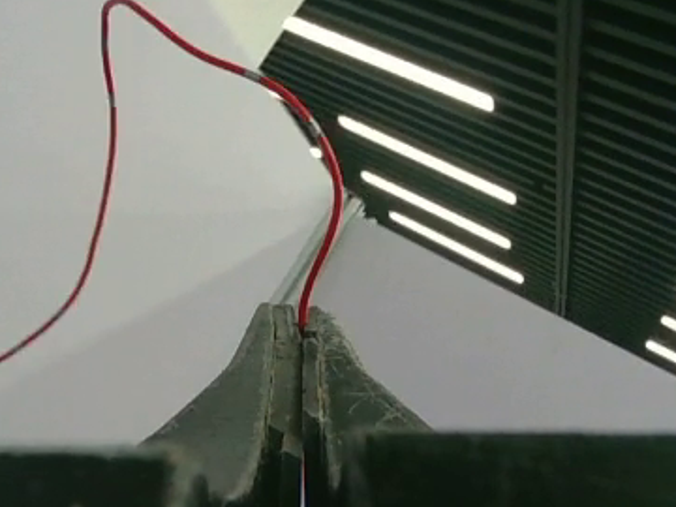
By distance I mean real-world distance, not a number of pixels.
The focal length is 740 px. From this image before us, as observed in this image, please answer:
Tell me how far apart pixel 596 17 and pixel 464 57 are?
27.35 inches

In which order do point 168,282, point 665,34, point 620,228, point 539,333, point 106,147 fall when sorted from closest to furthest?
point 106,147 < point 168,282 < point 539,333 < point 665,34 < point 620,228

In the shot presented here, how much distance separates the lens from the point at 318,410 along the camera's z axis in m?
0.090

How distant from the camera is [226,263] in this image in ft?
2.767

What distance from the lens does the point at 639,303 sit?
441.0 centimetres

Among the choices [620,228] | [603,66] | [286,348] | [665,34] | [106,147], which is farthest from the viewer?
[620,228]

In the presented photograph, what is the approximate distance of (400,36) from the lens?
9.576ft

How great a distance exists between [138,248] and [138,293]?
0.183ft

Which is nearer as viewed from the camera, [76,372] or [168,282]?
[76,372]

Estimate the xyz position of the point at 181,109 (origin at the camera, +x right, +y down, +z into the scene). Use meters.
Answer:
(-0.142, -0.130, 0.659)

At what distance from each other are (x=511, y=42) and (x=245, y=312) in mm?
1921

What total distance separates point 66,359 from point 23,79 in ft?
0.935

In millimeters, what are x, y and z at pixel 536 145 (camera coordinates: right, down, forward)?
(848, -465, 3178)

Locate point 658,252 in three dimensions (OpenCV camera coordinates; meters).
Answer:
(1.526, -0.007, 3.554)

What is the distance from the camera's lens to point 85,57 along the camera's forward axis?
1.768 ft

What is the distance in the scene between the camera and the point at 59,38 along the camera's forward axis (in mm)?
512

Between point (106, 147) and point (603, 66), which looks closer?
point (106, 147)

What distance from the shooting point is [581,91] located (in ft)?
8.479

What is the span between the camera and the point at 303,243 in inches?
38.68

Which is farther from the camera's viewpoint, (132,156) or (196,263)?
(196,263)

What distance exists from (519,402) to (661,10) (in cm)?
151.7

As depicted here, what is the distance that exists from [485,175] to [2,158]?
11.395ft

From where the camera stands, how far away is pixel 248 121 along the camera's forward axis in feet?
2.471
